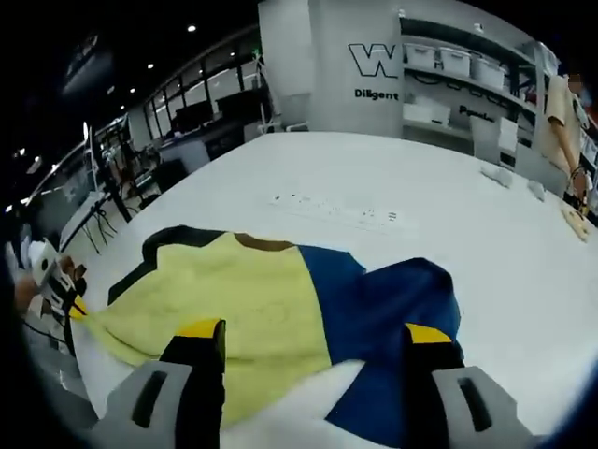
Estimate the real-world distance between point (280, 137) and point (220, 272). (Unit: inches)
30.9 in
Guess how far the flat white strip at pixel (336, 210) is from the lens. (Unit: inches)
13.8 in
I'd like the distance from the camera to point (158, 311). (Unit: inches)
8.0 in
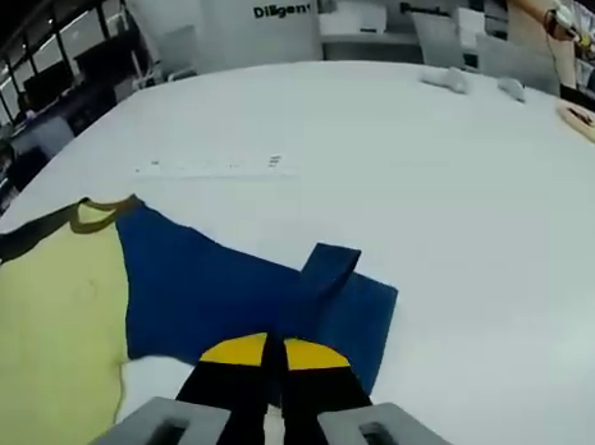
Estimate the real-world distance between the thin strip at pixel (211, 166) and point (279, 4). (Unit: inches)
90.0 in
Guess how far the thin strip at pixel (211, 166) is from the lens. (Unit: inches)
14.0 in
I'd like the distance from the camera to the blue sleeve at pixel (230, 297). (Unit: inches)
8.2 in
